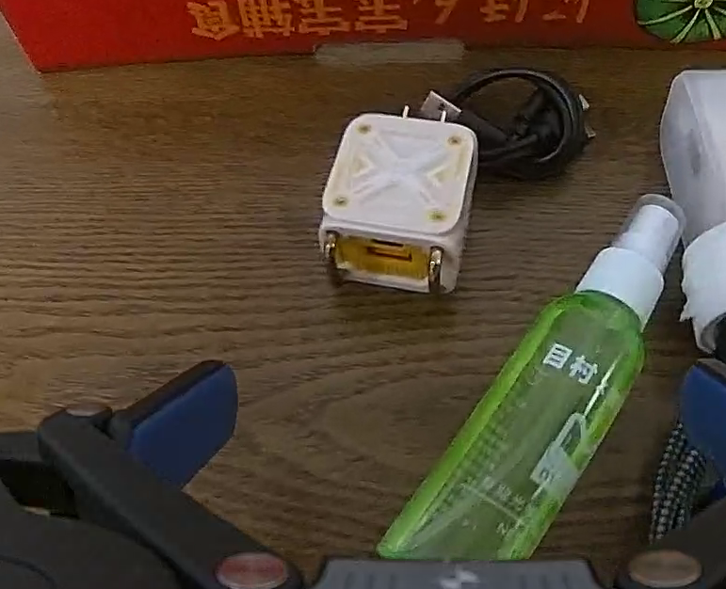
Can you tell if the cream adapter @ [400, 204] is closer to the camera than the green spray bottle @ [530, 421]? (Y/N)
N.

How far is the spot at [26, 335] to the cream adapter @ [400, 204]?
137 millimeters.

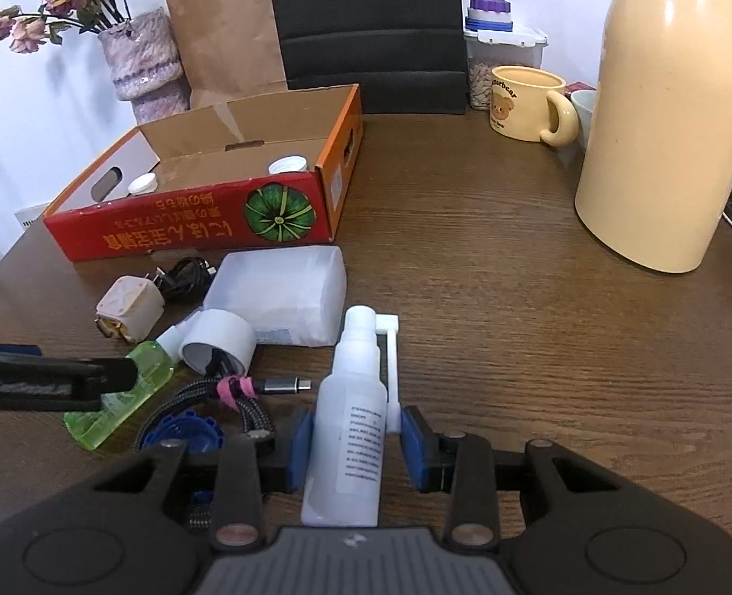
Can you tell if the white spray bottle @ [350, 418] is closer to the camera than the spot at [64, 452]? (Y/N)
Y.

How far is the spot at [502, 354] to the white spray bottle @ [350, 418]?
144 millimeters.

